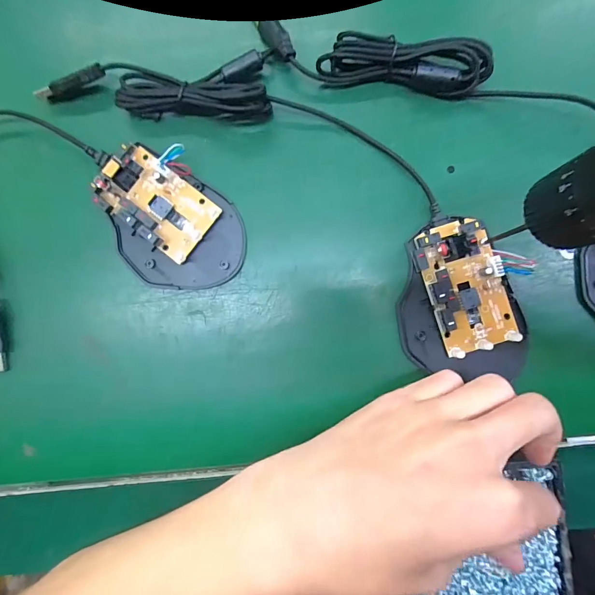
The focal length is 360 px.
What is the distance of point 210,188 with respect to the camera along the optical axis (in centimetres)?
23.4

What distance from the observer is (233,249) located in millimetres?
234

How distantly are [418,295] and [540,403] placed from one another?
86 millimetres

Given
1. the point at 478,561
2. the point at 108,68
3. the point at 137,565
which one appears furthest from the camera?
the point at 108,68

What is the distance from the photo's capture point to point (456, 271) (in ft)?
0.726

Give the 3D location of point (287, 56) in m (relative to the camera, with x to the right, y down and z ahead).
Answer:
(-0.006, -0.149, 0.226)

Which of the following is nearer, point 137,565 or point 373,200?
point 137,565

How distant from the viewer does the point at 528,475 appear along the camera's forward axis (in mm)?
210

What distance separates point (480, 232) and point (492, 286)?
0.033 meters

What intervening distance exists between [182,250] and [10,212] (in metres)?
0.147

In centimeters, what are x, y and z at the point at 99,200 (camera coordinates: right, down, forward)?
(-12.2, -6.0, 22.5)

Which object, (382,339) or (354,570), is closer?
(354,570)

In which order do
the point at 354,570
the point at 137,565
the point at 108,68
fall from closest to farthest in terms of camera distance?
the point at 354,570, the point at 137,565, the point at 108,68

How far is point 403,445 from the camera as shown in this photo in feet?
0.518

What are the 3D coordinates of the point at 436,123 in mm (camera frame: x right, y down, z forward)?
(88, -110, 230)

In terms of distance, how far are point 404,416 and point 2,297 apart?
0.259 metres

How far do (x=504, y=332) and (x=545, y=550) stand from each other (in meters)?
0.125

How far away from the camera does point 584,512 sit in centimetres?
23.1

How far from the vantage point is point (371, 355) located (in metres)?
0.245

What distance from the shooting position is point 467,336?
0.721 ft

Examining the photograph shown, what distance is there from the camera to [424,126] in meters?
0.231

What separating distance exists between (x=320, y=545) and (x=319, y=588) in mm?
14

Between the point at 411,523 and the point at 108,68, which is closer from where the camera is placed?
the point at 411,523
